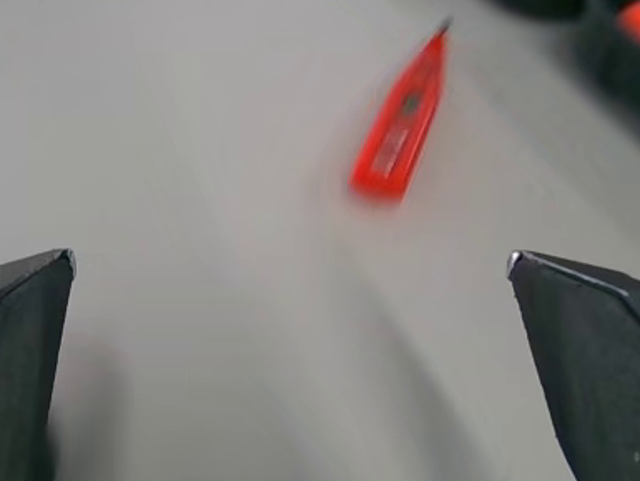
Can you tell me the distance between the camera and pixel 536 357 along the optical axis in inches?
4.00

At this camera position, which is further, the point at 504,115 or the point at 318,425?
the point at 504,115

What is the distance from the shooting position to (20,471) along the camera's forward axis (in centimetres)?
7.5

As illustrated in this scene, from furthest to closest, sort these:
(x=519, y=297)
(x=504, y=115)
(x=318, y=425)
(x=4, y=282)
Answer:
(x=504, y=115), (x=318, y=425), (x=519, y=297), (x=4, y=282)

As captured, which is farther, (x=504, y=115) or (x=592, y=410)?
(x=504, y=115)

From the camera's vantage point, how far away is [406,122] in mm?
206

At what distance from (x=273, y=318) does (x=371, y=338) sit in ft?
0.078

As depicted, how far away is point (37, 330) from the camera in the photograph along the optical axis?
83 mm

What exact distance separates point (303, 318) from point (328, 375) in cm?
1.7

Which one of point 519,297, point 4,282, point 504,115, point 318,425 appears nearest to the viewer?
point 4,282

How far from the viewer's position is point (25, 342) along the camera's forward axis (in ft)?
0.254

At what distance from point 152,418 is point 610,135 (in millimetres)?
166

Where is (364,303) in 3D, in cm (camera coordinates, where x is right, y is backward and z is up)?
(1.1, -16.5, -1.6)

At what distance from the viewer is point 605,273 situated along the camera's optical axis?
0.090 m

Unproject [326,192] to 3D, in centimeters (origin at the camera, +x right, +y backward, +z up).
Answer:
(0.2, -19.0, 1.4)

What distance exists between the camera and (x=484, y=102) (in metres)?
0.223

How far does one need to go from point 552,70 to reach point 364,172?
0.093 m

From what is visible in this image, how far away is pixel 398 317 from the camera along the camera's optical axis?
16.3 cm

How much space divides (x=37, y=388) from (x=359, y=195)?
4.84 inches

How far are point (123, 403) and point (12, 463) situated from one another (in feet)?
0.223

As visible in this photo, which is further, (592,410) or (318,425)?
(318,425)

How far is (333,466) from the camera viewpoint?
0.135 metres

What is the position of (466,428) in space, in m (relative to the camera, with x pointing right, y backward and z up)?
(0.031, -0.144, -0.040)
